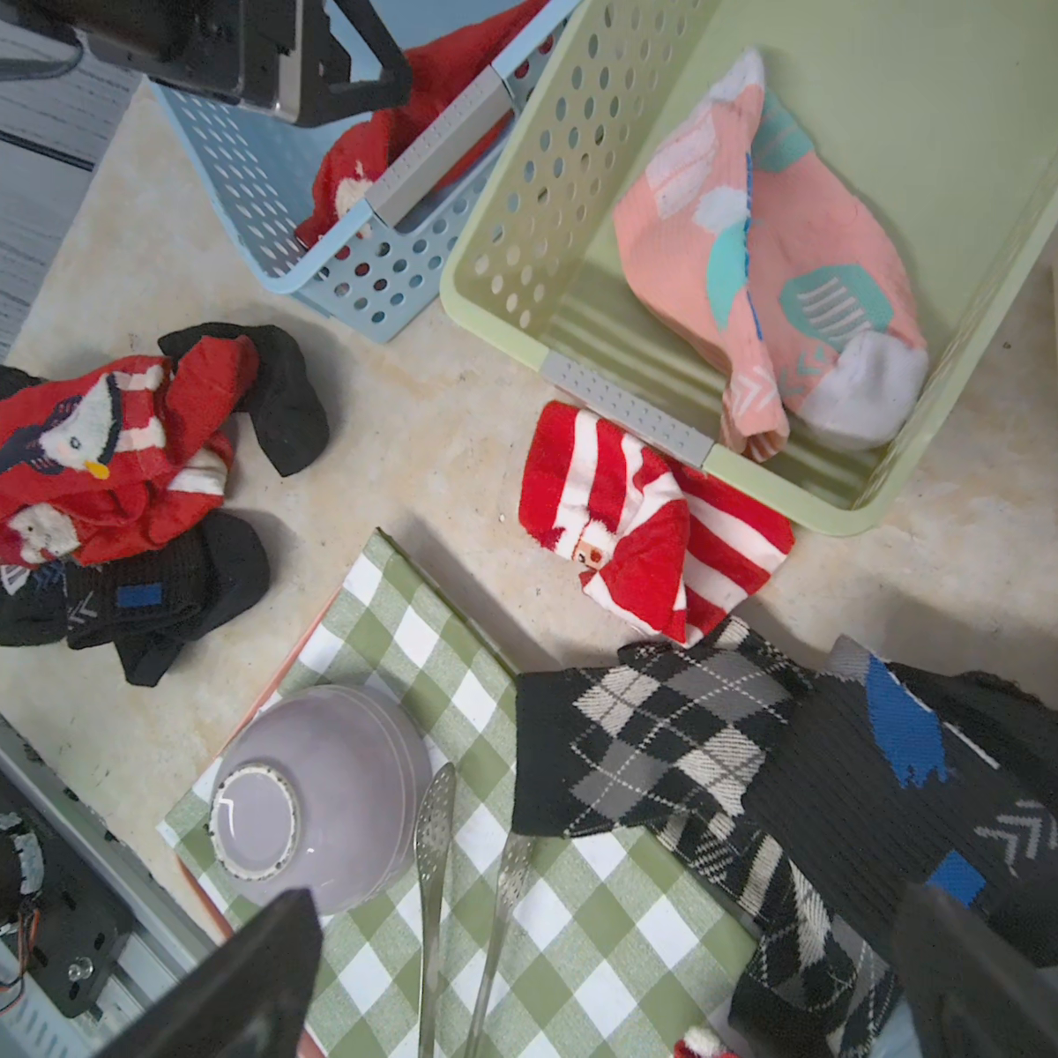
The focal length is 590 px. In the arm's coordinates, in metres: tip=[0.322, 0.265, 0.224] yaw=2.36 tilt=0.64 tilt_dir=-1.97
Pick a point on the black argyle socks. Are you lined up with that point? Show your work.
Black argyle socks: at (657, 733)
Going straight down, the gripper lands at: (719, 738)
Error right in the picture ≈ -0.026 m
Error up in the picture ≈ 0.001 m
Picture right, in the arm's axes = (cos(yaw), sin(yaw)) = (cos(2.36), sin(2.36)) = (-0.710, 0.704)
Picture up, in the arm's axes = (-sin(yaw), cos(yaw)) = (-0.704, -0.710)
Move = error right × picture right + error up × picture up = -0.026 × (-0.710, 0.704) + 0.001 × (-0.704, -0.710) = (0.018, -0.019) m
Target = tip + move = (0.322, 0.265) + (0.018, -0.019) = (0.340, 0.246) m
Length of the move = √(0.018² + (-0.019)²) = 0.026 m
Lined up (within 0.02 m)? 0.026 ≥ 0.02, so no
